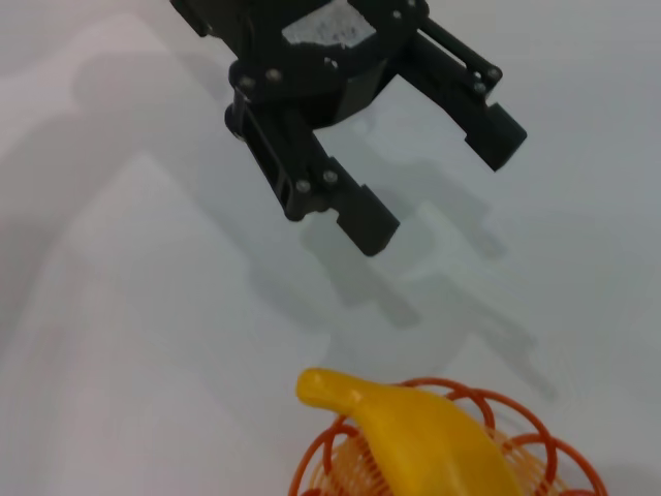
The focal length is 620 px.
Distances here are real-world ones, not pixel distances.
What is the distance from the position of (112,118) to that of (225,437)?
21.9 cm

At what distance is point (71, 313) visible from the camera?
30.8 centimetres

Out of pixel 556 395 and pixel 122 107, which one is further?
pixel 122 107

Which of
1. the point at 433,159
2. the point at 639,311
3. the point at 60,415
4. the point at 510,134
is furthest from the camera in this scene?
the point at 433,159

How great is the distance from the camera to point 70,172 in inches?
14.25

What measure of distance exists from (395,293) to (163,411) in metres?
0.125

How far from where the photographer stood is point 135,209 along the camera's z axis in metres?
0.348

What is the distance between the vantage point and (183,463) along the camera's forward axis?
26.8 cm

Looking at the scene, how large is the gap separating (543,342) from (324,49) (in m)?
0.183

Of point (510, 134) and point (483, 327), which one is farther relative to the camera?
point (483, 327)

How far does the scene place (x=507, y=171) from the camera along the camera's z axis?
377 millimetres

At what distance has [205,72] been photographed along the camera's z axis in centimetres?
41.9

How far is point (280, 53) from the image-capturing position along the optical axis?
20.9 centimetres

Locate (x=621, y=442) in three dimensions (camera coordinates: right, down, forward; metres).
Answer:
(0.127, 0.086, 0.282)

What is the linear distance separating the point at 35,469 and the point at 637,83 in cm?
42.3

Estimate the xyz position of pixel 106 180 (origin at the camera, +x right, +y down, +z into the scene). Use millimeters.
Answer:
(-131, -39, 359)

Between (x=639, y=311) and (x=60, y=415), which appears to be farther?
(x=639, y=311)

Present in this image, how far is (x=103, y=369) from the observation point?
291 millimetres

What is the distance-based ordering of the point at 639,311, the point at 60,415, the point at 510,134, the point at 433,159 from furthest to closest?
1. the point at 433,159
2. the point at 639,311
3. the point at 60,415
4. the point at 510,134

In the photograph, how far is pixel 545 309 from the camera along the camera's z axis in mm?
321

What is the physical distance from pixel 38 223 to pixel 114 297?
66mm

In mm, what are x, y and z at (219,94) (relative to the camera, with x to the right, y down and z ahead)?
(-76, -100, 407)

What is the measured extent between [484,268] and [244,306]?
0.422 ft
